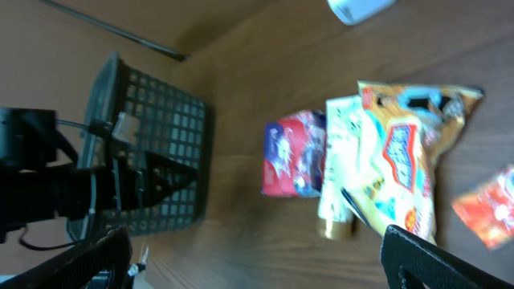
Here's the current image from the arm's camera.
Which side of the fingers is the snack packet @ x=484, y=207 on, and how far over?
A: 23 cm right
B: 23 cm left
A
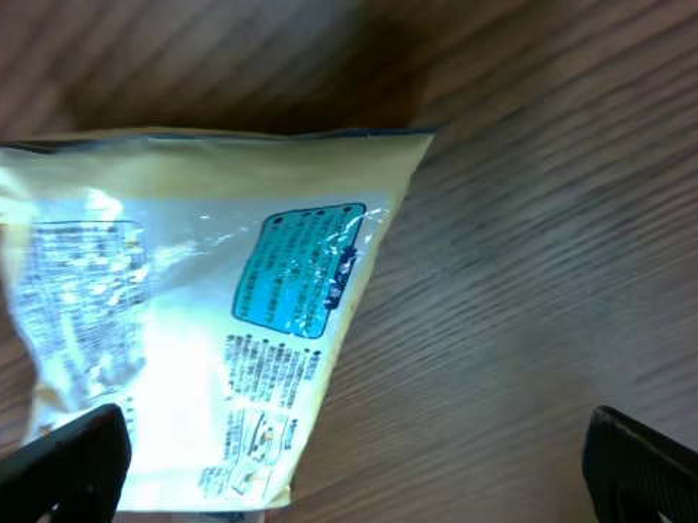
Which side of the fingers is the packet @ x=191, y=237 on, and how far over?
A: 4 cm left
B: 4 cm right
A
